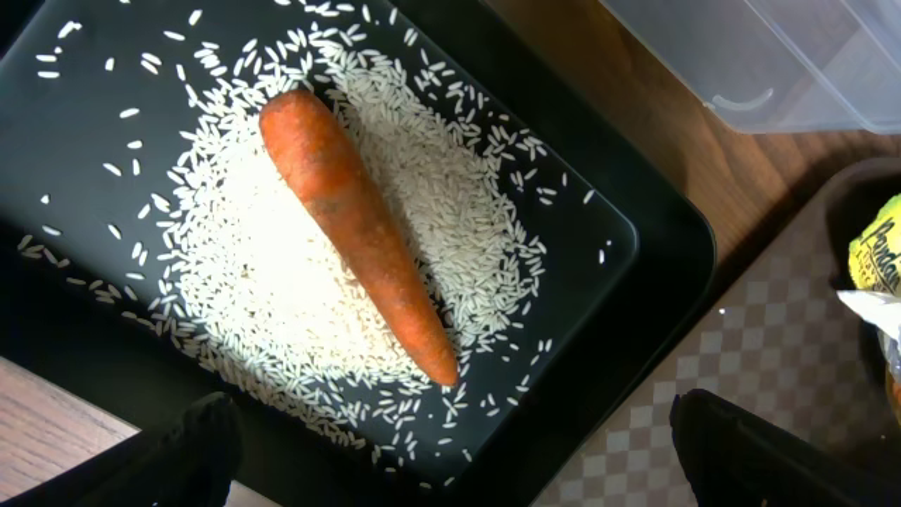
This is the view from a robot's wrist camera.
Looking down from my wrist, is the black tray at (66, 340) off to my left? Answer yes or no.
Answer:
Yes.
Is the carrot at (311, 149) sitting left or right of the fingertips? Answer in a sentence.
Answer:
To center on the carrot at (311, 149), the arm must translate left.
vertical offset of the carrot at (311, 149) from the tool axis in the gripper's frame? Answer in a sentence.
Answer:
From the hand camera's perspective, the carrot at (311, 149) is offset from the gripper centerline by 3.5 centimeters up.
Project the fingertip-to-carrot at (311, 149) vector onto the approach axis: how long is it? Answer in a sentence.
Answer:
The approach depth from the fingertips to the carrot at (311, 149) is about 8.7 centimeters.
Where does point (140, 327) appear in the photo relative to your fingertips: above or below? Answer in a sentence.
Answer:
In the photo, point (140, 327) is above the fingertips.
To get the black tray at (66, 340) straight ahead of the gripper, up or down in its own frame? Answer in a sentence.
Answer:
To aim directly at the black tray at (66, 340), the end effector must shift, in its own frame, down.
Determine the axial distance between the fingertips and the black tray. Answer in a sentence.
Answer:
Only counting the approach direction, the black tray is forward of the fingertip plane by 6.1 centimeters.
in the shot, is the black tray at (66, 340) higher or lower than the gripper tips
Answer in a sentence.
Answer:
In the shot, the black tray at (66, 340) appears higher than the gripper tips.
